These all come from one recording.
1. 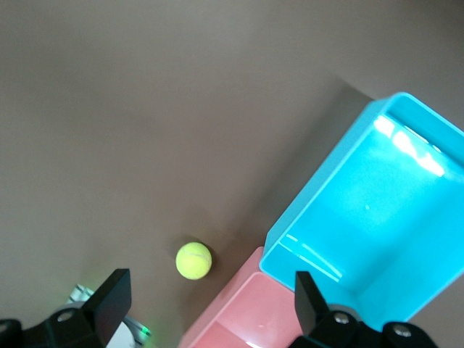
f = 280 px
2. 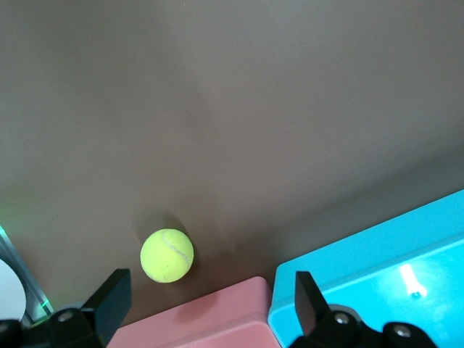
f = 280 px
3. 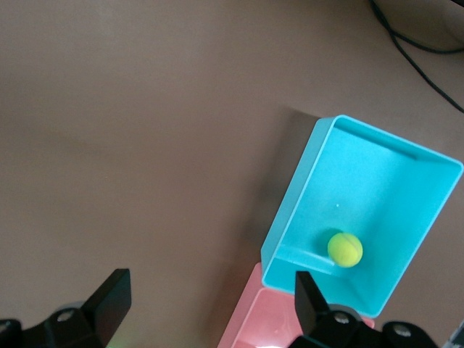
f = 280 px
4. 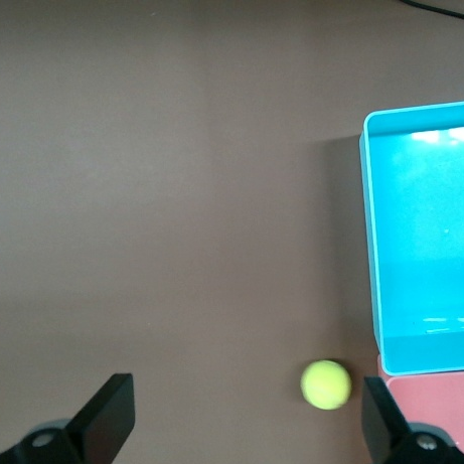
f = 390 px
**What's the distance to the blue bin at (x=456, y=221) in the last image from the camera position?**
54.2 centimetres

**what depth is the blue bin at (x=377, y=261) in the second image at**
27.1 centimetres

